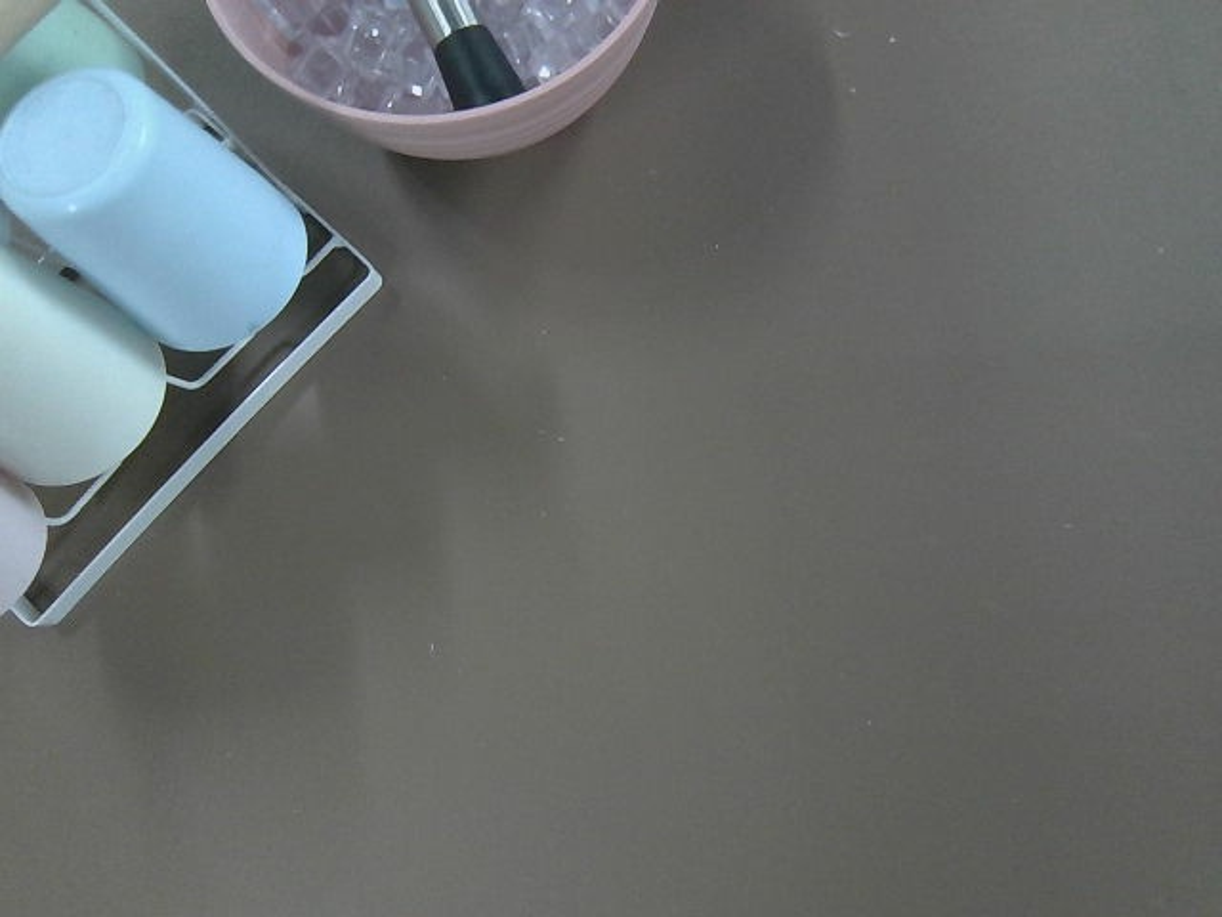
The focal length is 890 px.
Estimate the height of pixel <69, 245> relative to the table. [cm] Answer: 14
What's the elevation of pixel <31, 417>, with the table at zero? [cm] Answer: 11
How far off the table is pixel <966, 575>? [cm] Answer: 0
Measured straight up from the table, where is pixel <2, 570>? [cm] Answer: 8
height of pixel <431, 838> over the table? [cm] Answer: 0
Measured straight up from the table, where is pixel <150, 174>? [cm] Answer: 15
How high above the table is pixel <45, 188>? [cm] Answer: 15
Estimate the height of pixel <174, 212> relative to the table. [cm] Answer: 13
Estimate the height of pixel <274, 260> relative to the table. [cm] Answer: 9
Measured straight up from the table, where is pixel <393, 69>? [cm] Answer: 5
